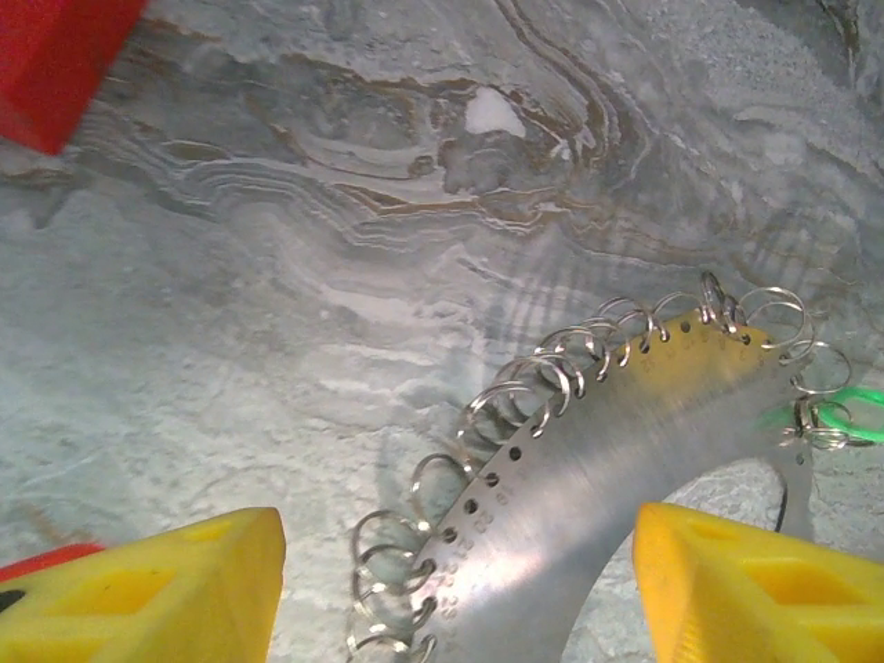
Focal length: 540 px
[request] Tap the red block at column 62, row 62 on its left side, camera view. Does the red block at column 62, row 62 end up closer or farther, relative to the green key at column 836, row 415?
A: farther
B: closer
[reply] B
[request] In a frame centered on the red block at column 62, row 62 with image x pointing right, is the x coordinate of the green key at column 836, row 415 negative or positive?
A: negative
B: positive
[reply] B
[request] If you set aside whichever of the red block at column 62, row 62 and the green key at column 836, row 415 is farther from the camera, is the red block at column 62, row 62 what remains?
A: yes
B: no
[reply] A
